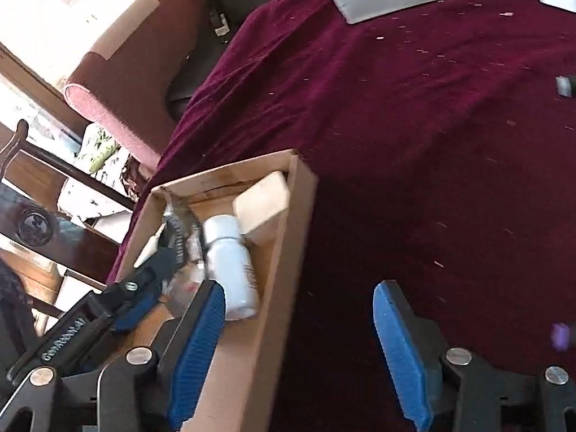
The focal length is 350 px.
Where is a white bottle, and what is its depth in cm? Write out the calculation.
Position in the image: (228, 255)
Edge pixels: (209, 272), (250, 261)
Apparent size = sqrt((250 - 209)**2 + (272 - 261)**2) = 42 px
True size ~ 3.2 cm
Depth = focal length * true size / apparent size = 350 * 3.2 / 42 = 26.7 cm
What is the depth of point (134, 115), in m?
1.23
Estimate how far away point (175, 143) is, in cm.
47.7
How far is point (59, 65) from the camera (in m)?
2.34
